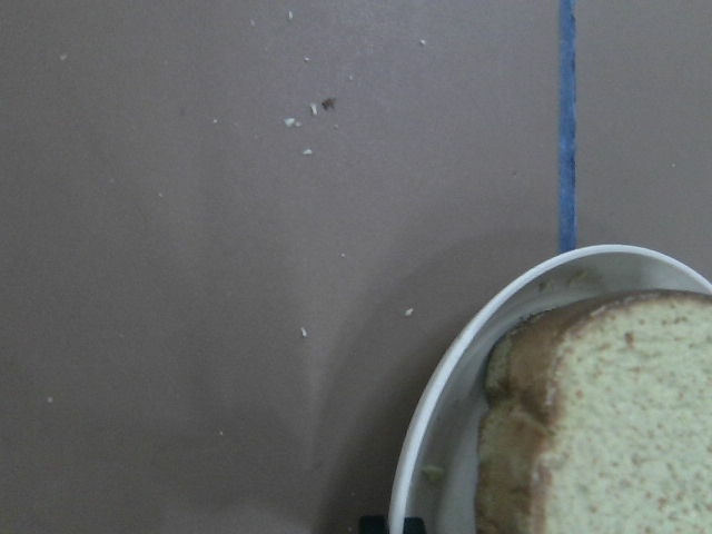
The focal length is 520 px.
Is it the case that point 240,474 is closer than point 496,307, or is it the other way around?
point 240,474

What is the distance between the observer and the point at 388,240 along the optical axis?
0.603 feet

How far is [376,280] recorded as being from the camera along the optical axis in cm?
18.0

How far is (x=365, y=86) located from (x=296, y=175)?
4.4 centimetres

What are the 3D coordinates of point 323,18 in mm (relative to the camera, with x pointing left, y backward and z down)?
(12, -182, -89)

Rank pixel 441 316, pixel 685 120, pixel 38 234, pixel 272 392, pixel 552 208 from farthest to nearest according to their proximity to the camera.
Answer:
pixel 685 120
pixel 552 208
pixel 441 316
pixel 272 392
pixel 38 234

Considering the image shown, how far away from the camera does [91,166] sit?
5.84 inches

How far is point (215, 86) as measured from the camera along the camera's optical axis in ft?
0.541

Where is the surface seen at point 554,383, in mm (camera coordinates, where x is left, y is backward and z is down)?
(-55, -144, 31)

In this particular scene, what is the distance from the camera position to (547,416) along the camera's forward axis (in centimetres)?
14.4

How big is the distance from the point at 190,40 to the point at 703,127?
251 millimetres

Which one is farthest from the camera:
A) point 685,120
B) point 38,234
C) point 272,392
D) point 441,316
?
point 685,120

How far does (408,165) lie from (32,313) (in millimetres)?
128

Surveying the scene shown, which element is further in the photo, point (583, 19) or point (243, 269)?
point (583, 19)

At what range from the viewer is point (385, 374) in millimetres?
177

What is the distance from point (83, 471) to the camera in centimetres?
13.9

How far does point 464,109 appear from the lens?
203 millimetres

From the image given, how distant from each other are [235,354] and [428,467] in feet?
0.246

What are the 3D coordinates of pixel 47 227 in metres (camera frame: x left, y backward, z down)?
(0.085, -0.142, -0.012)

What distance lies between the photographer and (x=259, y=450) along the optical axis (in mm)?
158

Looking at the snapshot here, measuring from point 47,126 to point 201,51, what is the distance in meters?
0.051

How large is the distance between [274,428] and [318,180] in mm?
82

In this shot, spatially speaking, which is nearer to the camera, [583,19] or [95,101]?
[95,101]
